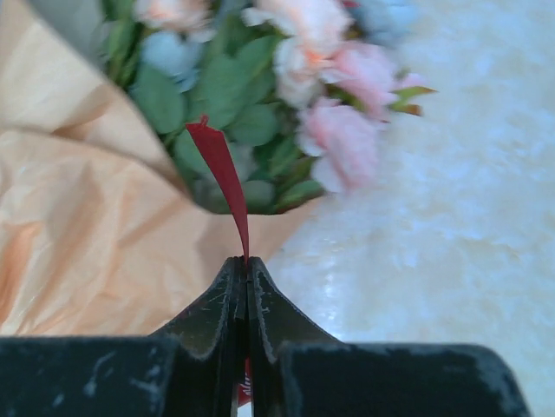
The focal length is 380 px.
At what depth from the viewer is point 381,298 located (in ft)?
1.010

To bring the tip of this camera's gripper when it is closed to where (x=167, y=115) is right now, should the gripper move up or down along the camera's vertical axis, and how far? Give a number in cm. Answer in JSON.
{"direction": "up", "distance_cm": 8.4}

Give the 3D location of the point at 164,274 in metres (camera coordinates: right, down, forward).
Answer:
(-0.066, 0.039, 0.214)

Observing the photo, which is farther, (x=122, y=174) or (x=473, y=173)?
(x=473, y=173)

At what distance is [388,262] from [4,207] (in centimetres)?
27.6

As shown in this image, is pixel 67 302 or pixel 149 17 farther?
pixel 67 302

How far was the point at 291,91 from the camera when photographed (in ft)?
0.898

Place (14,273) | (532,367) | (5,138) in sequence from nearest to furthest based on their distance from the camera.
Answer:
1. (5,138)
2. (14,273)
3. (532,367)

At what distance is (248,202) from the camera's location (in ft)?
0.867

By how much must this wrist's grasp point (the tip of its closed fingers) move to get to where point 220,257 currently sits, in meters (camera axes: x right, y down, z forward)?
(-0.020, 0.006, 0.064)

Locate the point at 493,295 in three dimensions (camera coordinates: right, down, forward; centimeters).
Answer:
(17.7, 7.2, 31.5)

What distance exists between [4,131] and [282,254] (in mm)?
204

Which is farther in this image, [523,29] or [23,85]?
[523,29]

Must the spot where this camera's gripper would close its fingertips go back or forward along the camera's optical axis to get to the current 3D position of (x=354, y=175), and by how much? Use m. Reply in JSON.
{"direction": "forward", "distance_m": 0.097}

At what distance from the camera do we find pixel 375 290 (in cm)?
30.8

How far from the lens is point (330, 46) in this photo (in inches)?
9.52

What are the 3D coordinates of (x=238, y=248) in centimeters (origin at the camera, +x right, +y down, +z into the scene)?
(-2.3, 2.4, 22.1)

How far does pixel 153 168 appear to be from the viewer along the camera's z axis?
0.248 metres

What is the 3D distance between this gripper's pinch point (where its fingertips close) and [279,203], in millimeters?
115

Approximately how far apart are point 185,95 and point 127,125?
0.143 feet

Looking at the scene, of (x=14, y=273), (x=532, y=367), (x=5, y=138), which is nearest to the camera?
(x=5, y=138)

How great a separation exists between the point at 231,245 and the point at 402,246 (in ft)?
0.532

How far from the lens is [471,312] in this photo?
1.025 ft

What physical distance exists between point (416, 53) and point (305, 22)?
0.460 feet

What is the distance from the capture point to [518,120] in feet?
1.076

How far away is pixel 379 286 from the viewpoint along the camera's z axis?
12.14 inches

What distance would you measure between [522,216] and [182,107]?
0.287 m
